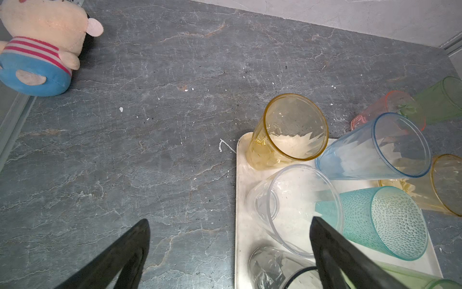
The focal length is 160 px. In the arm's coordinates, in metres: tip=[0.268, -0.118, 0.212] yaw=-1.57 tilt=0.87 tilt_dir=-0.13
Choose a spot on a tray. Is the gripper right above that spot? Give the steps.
Tray: at (252, 237)
Going straight down, the gripper lands at: (211, 217)
Gap right in the picture ≈ 0.072 m
Gap up in the picture ≈ -0.030 m
Picture right, in the arm's axes = (cos(yaw), sin(yaw)) = (cos(-1.57), sin(-1.57)) = (0.001, -1.000)
Picture up, in the arm's axes = (-sin(yaw), cos(yaw)) = (1.000, 0.001)
Move = gap right × picture right + gap up × picture up = 0.072 × (0.001, -1.000) + (-0.030) × (1.000, 0.001) = (-0.030, -0.072) m
New position = tip + move = (0.268, -0.118) + (-0.030, -0.072) = (0.238, -0.190) m
Length of the move = √((-0.030)² + (-0.072)²) = 0.078 m
Lined up (within 0.02 m)? 0.078 ≥ 0.02, so no
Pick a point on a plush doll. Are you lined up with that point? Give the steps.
Plush doll: at (48, 26)
Going straight down, the gripper lands at: (211, 217)
Gap right in the picture ≈ -0.280 m
Gap up in the picture ≈ 0.271 m
Picture right, in the arm's axes = (cos(yaw), sin(yaw)) = (cos(-1.57), sin(-1.57)) = (0.001, -1.000)
Picture up, in the arm's axes = (-sin(yaw), cos(yaw)) = (1.000, 0.001)
Move = gap right × picture right + gap up × picture up = -0.280 × (0.001, -1.000) + 0.271 × (1.000, 0.001) = (0.271, 0.280) m
New position = tip + move = (0.268, -0.118) + (0.271, 0.280) = (0.539, 0.162) m
Length of the move = √(0.271² + 0.280²) = 0.390 m
Lined up (within 0.02 m)? 0.390 ≥ 0.02, so no
